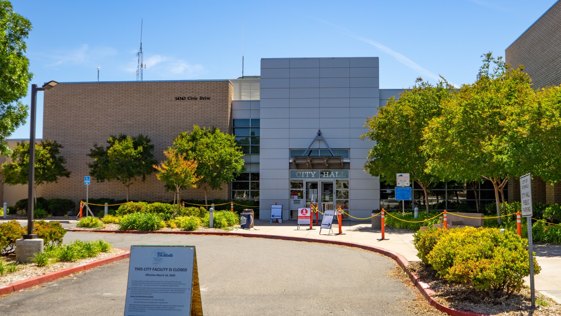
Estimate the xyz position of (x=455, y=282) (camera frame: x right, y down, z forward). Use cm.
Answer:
(346, 245, 925)

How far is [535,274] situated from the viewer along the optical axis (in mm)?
9327

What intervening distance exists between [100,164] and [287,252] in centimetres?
2082

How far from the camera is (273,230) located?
926 inches

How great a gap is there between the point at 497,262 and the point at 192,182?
72.3 feet

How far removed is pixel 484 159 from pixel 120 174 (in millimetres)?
22772

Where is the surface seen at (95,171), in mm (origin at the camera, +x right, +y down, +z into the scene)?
(-12393, 917, 32985)

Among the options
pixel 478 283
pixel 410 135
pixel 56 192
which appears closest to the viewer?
pixel 478 283

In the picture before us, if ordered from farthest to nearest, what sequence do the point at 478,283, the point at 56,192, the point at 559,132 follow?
the point at 56,192, the point at 559,132, the point at 478,283

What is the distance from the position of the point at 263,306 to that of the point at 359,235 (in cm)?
1277

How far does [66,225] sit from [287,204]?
1320 cm

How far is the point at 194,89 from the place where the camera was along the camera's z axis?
113ft

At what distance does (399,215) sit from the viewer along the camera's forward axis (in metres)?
26.2

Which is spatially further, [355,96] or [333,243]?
[355,96]

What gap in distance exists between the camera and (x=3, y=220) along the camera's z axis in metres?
31.2

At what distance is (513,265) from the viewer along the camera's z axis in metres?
7.60

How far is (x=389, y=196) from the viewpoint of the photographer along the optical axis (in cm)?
3199

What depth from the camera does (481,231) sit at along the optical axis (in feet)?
30.2

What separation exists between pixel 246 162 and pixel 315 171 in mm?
5469

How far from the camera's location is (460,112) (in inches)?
778

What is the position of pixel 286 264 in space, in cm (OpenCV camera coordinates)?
(17, 295, 1326)

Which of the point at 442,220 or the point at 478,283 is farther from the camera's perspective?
the point at 442,220

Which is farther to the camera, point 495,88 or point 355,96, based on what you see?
point 355,96
